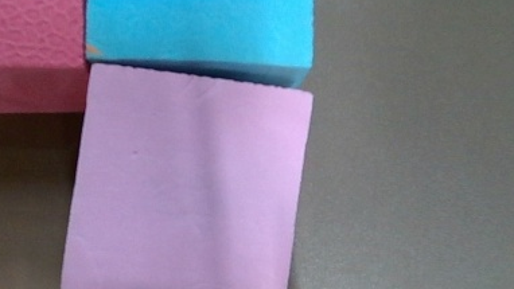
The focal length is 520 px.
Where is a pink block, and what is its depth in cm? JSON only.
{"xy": [185, 213], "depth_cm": 13.5}
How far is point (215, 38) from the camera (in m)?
0.137
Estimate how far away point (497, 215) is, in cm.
20.0
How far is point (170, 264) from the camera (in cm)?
13.5
